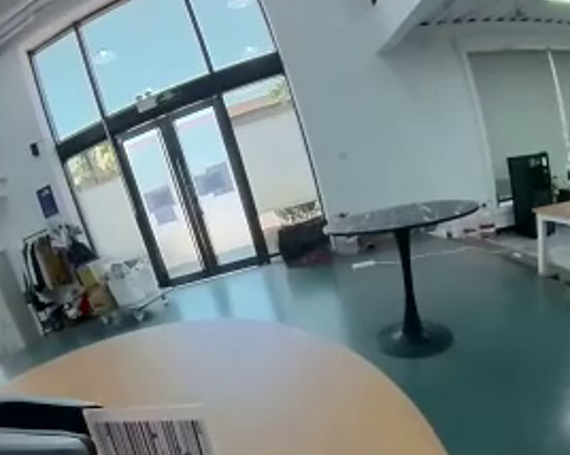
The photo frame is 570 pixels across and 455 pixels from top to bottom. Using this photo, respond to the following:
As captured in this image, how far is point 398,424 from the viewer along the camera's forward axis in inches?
10.28

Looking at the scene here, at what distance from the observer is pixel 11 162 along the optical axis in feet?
13.06

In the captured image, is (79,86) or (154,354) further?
(79,86)

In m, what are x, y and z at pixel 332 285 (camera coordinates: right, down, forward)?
(0.451, 0.528, 2.977)

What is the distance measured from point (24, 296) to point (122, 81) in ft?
11.65

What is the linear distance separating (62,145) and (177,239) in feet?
7.58

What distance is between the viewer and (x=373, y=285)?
2761mm

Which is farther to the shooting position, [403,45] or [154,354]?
[403,45]

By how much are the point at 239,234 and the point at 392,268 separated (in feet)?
7.25

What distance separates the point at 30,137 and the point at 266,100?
136.57 inches

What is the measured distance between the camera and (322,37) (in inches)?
157.39

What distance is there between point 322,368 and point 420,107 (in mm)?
4428

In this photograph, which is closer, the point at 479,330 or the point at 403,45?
the point at 479,330

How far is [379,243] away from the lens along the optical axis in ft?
13.35

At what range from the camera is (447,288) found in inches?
93.72

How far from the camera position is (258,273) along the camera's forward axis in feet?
13.45

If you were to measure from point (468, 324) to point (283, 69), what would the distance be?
12.193 feet

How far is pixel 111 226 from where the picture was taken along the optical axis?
4392 millimetres

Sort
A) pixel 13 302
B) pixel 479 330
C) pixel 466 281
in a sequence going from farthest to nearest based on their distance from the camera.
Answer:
1. pixel 13 302
2. pixel 466 281
3. pixel 479 330

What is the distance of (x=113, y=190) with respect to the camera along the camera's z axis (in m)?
4.36

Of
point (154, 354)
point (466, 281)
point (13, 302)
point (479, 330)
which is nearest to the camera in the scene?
point (154, 354)

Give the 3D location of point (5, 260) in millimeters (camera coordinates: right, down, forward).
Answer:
(-4451, 273, 4003)

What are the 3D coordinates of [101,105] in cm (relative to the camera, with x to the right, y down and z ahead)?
(-252.7, -189.6, 421.2)
